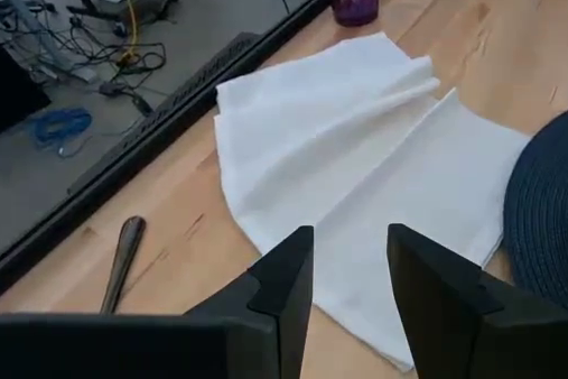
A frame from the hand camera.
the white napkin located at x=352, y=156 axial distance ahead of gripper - 234 millimeters
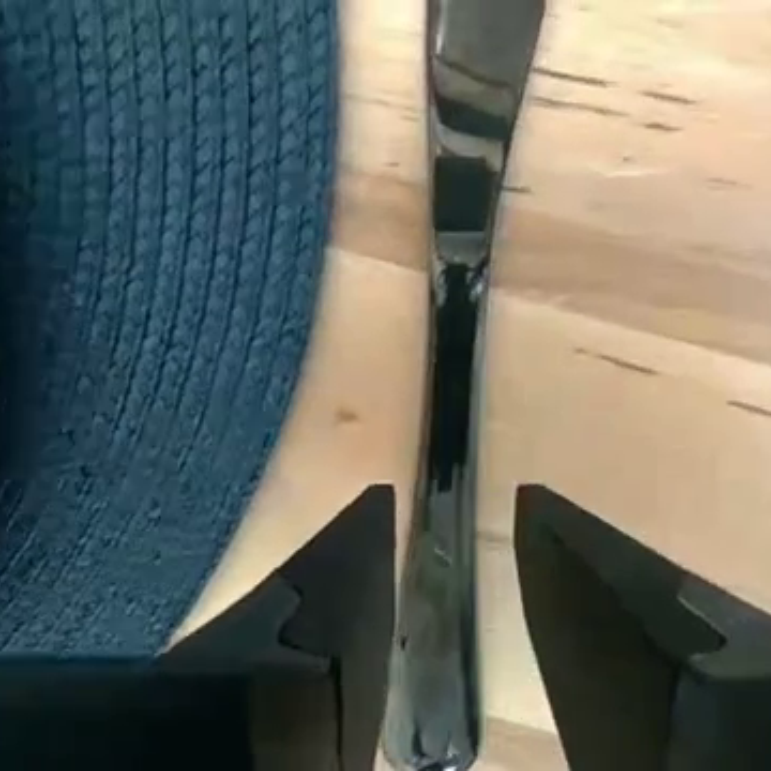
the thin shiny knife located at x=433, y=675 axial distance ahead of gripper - 19 millimeters
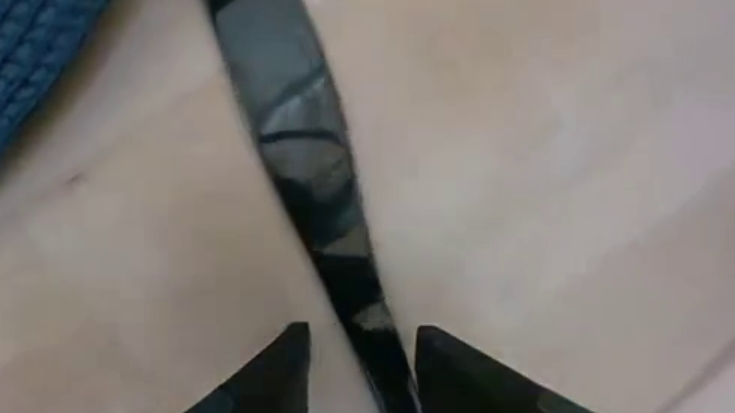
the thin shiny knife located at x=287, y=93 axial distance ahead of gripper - 16 millimeters
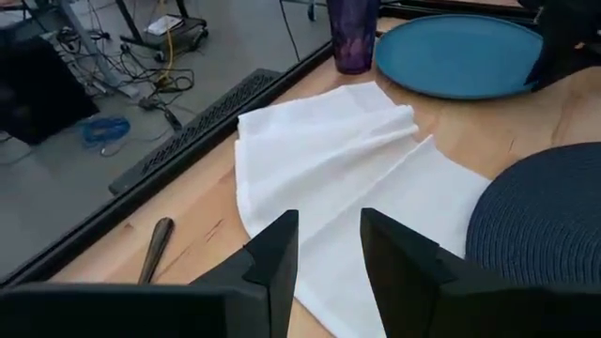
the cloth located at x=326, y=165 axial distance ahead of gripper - 258 millimeters
